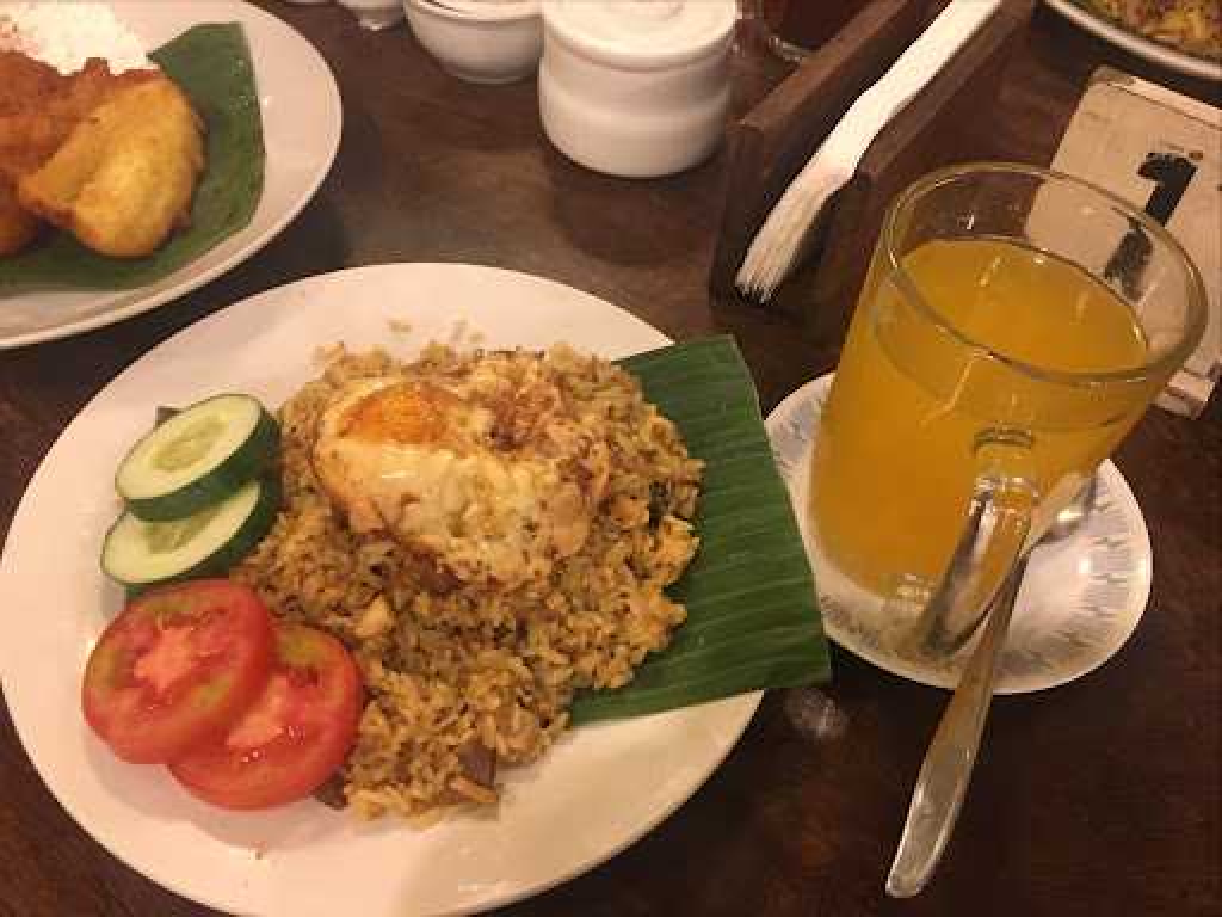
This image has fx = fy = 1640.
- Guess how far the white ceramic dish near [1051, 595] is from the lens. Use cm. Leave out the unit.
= 58.0
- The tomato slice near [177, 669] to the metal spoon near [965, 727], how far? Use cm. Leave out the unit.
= 24.6
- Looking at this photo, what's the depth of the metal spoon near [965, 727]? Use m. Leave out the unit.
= 0.515
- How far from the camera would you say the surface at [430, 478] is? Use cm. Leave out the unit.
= 53.7
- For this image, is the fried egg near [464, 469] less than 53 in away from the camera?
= Yep
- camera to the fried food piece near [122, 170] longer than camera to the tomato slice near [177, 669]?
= Yep
